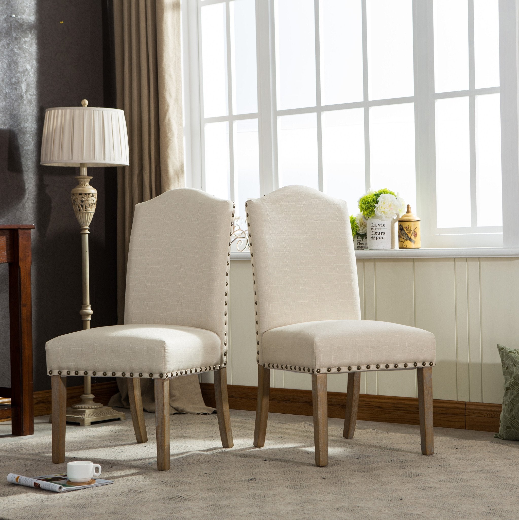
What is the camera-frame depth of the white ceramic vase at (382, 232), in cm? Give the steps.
Opposite edges: (376, 215), (375, 249)
Physical size across the line of sight ≈ 15.0 cm
Apparent size = √((376 - 375)² + (249 - 215)²) = 34 px
Focal length ≈ 1280 px
Distance from the camera = focal length · physical size / apparent size = 1280 · 15.0 / 34 = 564.7 cm
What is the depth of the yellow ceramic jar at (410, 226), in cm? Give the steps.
Opposite edges: (408, 204), (409, 248)
Physical size across the line of sight ≈ 19.4 cm
Apparent size = √((409 - 408)² + (248 - 204)²) = 44 px
Distance from the camera = focal length · physical size / apparent size = 1280 · 19.4 / 44 = 564.4 cm
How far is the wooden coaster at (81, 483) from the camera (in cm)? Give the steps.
Opposite edges: (66, 483), (95, 481)
Physical size across the line of sight ≈ 8.8 cm
Apparent size = √((95 - 66)² + (483 - 481)²) = 29 px
Distance from the camera = focal length · physical size / apparent size = 1280 · 8.8 / 29 = 388.4 cm
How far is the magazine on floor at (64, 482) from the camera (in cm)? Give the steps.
Opposite edges: (7, 480), (113, 482)
Physical size across the line of sight ≈ 31.6 cm
Apparent size = √((113 - 7)² + (482 - 480)²) = 106 px
Distance from the camera = focal length · physical size / apparent size = 1280 · 31.6 / 106 = 381.6 cm
